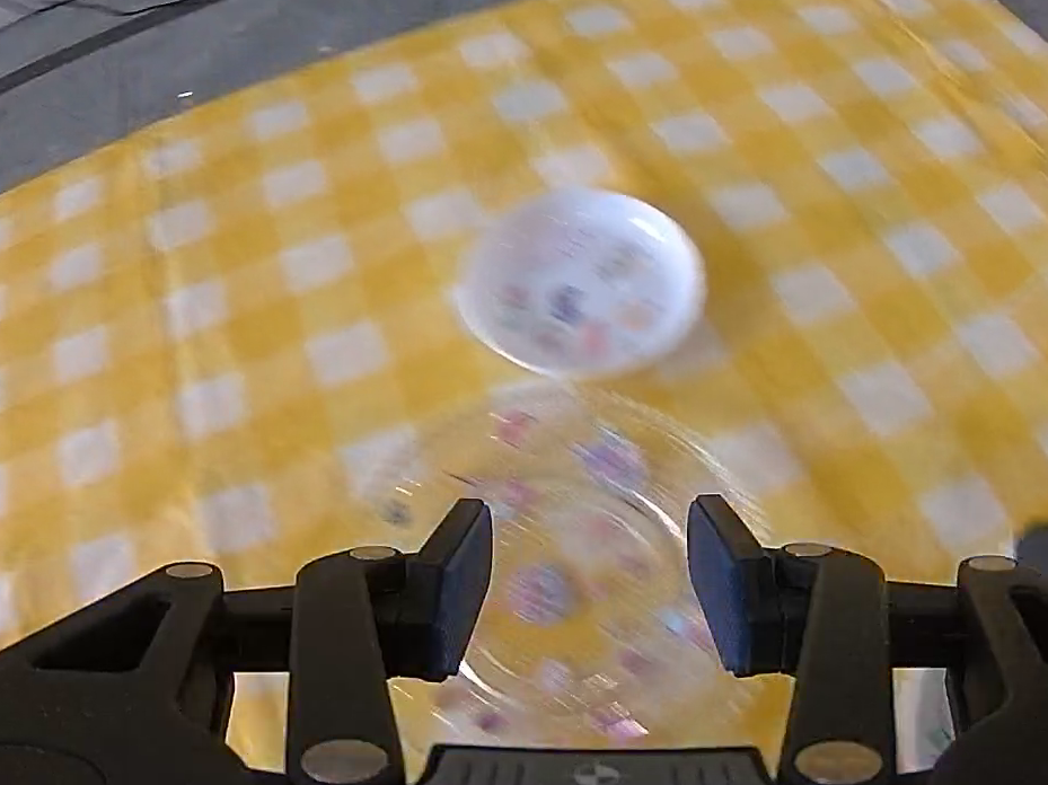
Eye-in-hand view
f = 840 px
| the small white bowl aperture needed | 99 mm |
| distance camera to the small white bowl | 355 mm |
